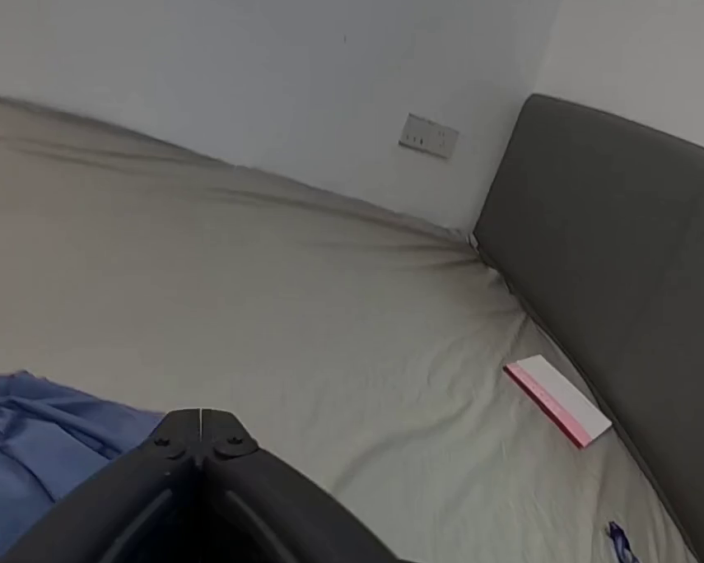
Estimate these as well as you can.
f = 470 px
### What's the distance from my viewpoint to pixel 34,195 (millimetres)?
I'd say 705 mm.

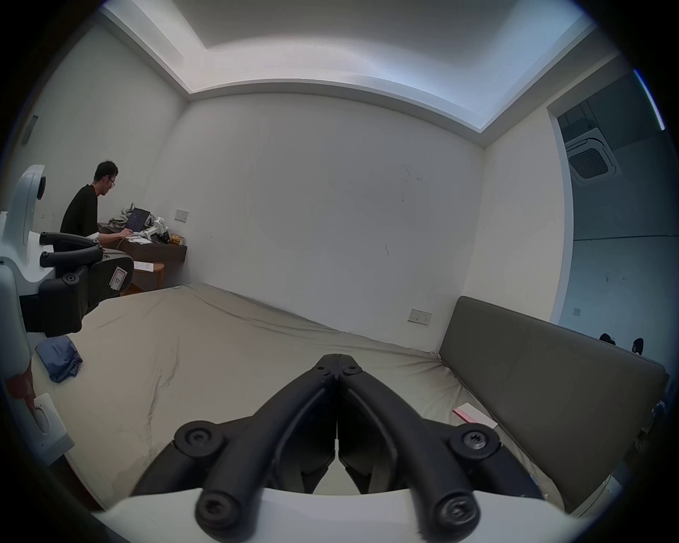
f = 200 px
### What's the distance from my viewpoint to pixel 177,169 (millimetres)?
I'd say 1382 mm.

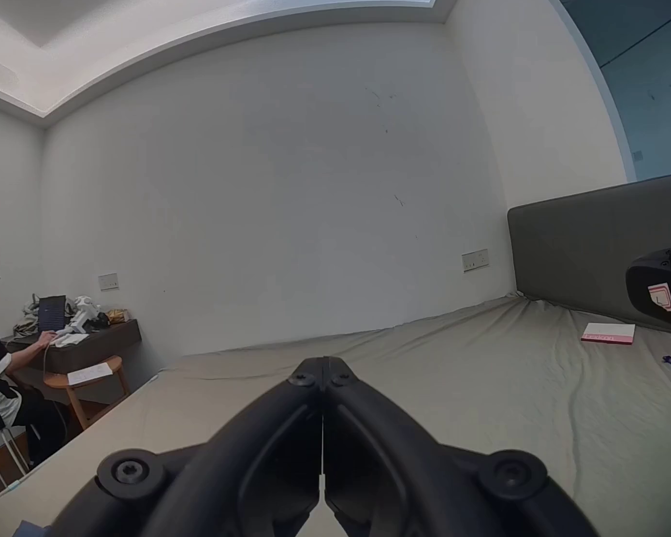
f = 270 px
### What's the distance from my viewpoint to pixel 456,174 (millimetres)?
I'd say 1388 mm.

